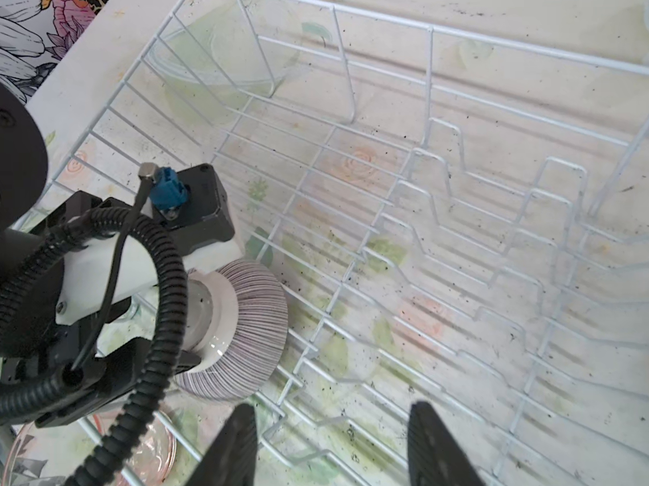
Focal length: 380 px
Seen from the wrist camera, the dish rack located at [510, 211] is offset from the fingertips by 0.15 metres to the right.
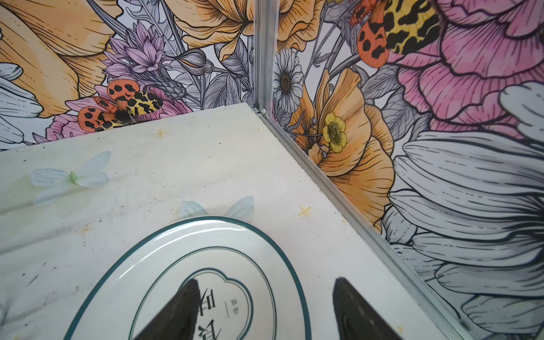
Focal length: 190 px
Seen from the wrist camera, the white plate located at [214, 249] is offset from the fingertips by 0.05 metres to the left.
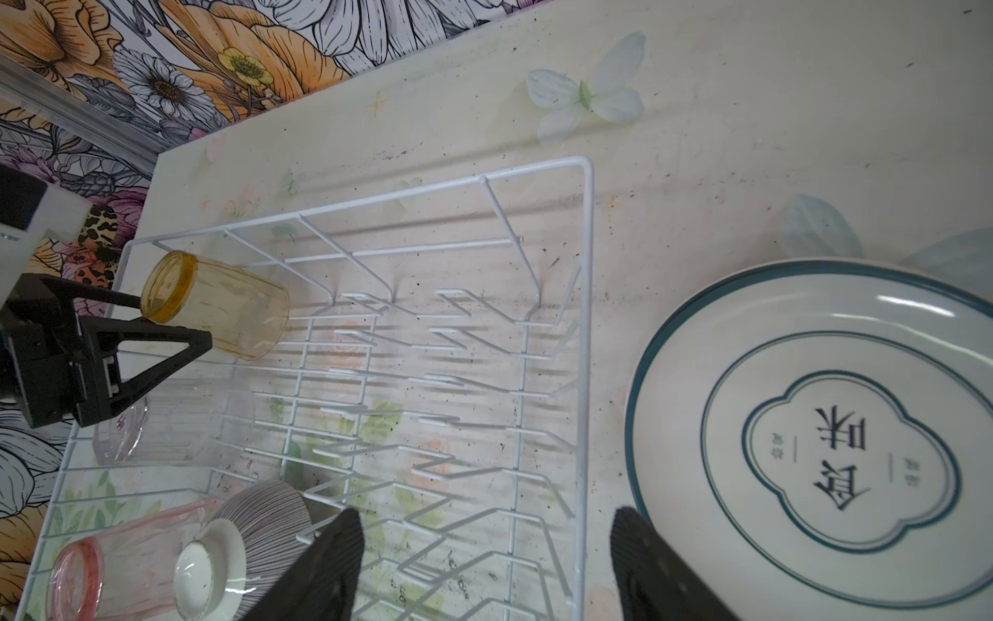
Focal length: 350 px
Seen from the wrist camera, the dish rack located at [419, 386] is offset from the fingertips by 0.06 metres to the left.
